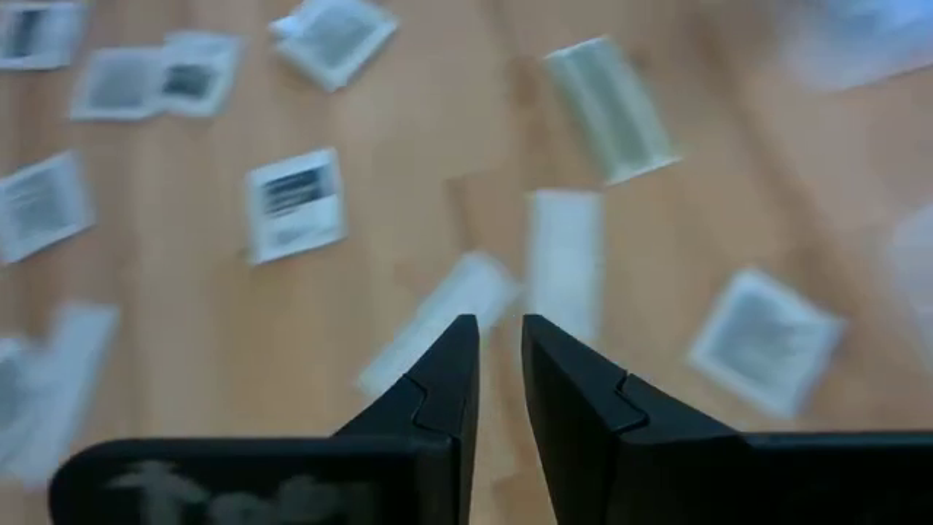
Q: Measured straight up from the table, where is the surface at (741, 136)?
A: 0 mm
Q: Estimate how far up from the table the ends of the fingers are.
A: 129 mm
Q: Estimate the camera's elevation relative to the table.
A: 239 mm
